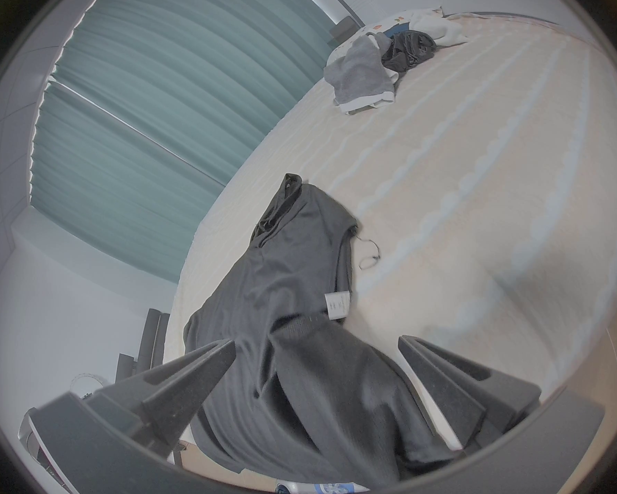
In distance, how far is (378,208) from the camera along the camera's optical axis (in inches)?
7.42

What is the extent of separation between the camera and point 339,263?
0.597ft

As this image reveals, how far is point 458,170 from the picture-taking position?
0.444 feet

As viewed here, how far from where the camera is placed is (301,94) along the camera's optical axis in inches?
47.59

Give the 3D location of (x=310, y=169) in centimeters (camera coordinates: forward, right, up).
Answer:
(34.3, 0.5, 15.6)

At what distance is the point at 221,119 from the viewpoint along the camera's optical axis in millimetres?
1187

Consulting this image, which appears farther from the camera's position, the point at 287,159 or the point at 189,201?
the point at 189,201

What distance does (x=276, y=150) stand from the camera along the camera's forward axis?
628 mm

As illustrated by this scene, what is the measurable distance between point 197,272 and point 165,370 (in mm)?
749

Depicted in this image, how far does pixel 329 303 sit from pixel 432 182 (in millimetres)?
159

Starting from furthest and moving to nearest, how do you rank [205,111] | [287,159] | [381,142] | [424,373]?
[205,111] → [287,159] → [381,142] → [424,373]

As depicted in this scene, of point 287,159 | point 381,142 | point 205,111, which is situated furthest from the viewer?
point 205,111

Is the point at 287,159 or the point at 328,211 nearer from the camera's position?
the point at 328,211

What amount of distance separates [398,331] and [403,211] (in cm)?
11.4

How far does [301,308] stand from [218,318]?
0.793ft

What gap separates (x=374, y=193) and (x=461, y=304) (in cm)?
15.0

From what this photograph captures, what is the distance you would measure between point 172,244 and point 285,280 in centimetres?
223.9

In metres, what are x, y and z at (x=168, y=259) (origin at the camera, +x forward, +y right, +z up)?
(1.915, -1.778, -0.141)

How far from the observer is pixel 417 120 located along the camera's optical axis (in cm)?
20.0

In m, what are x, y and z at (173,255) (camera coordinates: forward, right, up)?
(1.904, -1.688, -0.092)

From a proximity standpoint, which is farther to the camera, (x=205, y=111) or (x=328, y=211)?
(x=205, y=111)

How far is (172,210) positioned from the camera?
1.557 m

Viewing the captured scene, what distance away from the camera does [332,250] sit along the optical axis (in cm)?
19.4
